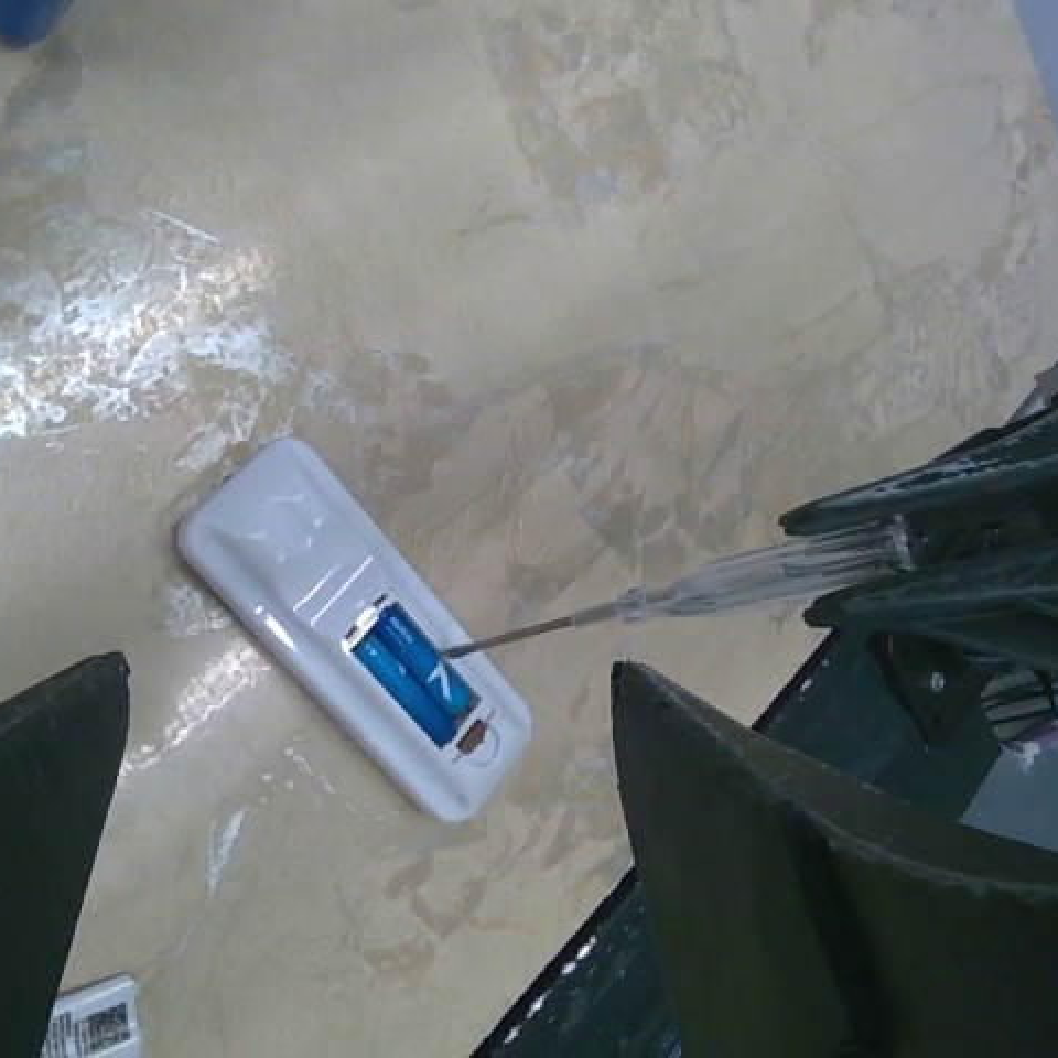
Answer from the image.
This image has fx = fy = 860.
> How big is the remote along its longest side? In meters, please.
0.128 m
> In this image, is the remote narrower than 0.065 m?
yes
